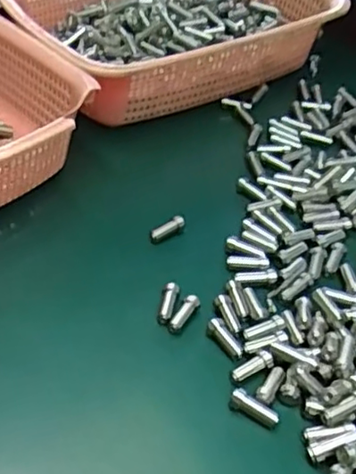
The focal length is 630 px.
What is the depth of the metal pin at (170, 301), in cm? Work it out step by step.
Opposite edges: (173, 282), (161, 325)
Physical size ~ 2.8 cm
Apparent size = sqrt((173 - 161)**2 + (325 - 282)**2) = 45 px
Depth = focal length * physical size / apparent size = 630 * 2.8 / 45 = 39.2 cm
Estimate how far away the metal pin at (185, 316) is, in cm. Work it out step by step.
Opposite edges: (196, 295), (171, 332)
Physical size ~ 2.7 cm
Apparent size = sqrt((196 - 171)**2 + (332 - 295)**2) = 45 px
Depth = focal length * physical size / apparent size = 630 * 2.7 / 45 = 37.8 cm
